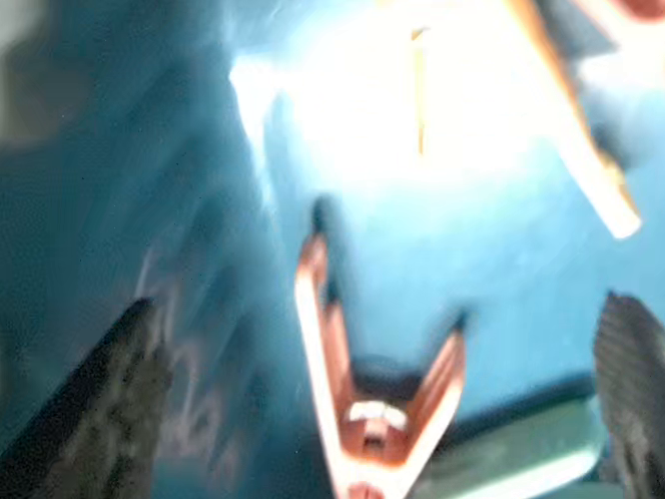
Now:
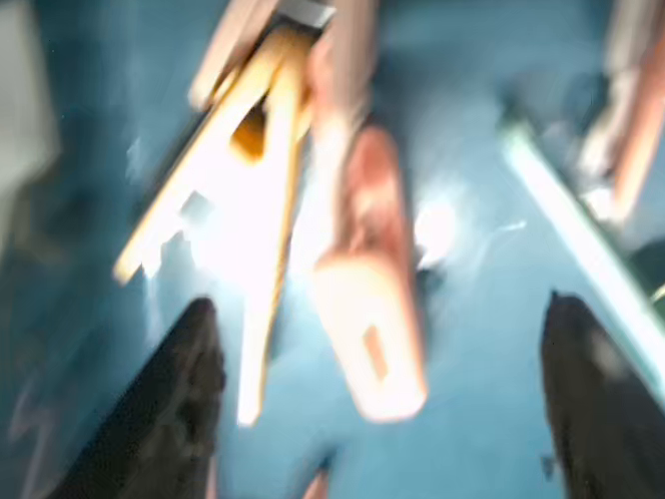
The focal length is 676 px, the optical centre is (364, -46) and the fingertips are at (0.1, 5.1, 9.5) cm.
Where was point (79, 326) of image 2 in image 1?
[192, 197]
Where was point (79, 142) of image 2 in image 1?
[160, 10]
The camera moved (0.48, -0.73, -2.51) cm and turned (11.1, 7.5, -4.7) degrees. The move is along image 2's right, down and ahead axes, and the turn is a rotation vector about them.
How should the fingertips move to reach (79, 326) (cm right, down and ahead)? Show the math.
Match in image 1: (192, 197)
Lens distortion: small, but non-square pixels can throw off triangulation
Estimated depth ≈ 13.9 cm
Right of the camera ≈ -5.9 cm
Down from the camera ≈ 7.2 cm
Offset = (right, down, depth) - fingertips = (-5.9, 7.2, 13.9) - (0.1, 5.1, 9.5) = (-6.0, 2.1, 4.4) cm
If I closed now, would that point be between the fingertips? no
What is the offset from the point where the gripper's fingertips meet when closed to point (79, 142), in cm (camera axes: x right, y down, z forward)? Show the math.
Match in image 1: (160, 10)
Lens distortion: small
With the camera's turn undone = (160, 10) rotated by (-11.1, -7.5, 4.7) degrees = (40, 130)
Shift in x = 40 - 79 = -39 px
Pixels from centre = 40 - 364 = -324 px
Depth = (focal length × move right - pixels from centre × move ahead) / shift = (676 × 0.48 - (-324) × (-2.51)) / (-39) = (324.48 - 813.24) / (-39) = -488.76 / (-39) = 12.5 cm
Right of the camera ≈ -5.3 cm
Down from the camera ≈ 3.3 cm
Offset = (right, down, depth) - fingertips = (-5.3, 3.3, 12.5) - (0.1, 5.1, 9.5) = (-5.4, -1.8, 3.0) cm
If I closed now, would that point be between the fingertips? no
